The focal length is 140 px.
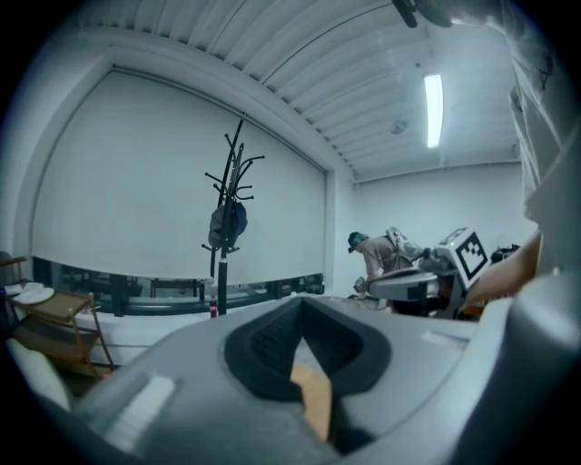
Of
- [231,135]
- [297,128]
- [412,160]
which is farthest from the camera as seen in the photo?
[412,160]

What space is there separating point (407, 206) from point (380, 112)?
1.88 metres

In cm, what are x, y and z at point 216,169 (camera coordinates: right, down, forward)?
(-75.6, -56.7, 112.3)

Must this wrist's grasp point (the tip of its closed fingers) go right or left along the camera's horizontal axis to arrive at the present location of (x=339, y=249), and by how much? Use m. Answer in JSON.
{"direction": "right", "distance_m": 0.719}

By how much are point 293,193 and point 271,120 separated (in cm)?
100.8

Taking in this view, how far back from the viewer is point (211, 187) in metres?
1.09

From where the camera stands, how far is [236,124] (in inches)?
49.36

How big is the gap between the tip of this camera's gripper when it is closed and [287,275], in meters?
1.67

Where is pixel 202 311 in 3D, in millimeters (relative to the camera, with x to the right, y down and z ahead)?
(-873, 759, 1019)

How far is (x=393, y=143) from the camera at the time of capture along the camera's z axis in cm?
185.0

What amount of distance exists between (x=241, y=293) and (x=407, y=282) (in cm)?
177.5

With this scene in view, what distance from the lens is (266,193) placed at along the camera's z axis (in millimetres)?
1537

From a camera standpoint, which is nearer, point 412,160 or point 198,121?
point 198,121

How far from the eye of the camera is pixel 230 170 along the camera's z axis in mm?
1224

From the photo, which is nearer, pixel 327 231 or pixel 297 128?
pixel 297 128

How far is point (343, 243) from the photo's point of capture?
2437 millimetres

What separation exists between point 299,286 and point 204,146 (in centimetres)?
224.2

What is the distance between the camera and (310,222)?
6.899 feet

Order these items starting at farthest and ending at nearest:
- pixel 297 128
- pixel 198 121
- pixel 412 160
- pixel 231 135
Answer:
pixel 412 160 > pixel 297 128 > pixel 231 135 > pixel 198 121

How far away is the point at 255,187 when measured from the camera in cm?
143.2

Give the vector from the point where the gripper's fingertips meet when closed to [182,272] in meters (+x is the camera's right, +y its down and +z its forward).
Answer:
(-0.918, 0.287, 0.776)

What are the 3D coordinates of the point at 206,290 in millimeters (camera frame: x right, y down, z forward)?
(-1013, 682, 1304)

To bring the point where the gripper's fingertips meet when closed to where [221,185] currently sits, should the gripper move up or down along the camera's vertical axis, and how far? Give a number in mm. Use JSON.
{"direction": "up", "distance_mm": 457}

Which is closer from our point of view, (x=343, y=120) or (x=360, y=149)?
(x=343, y=120)

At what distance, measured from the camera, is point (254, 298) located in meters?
1.46

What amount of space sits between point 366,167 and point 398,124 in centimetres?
146.3

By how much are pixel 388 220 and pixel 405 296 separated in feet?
9.84
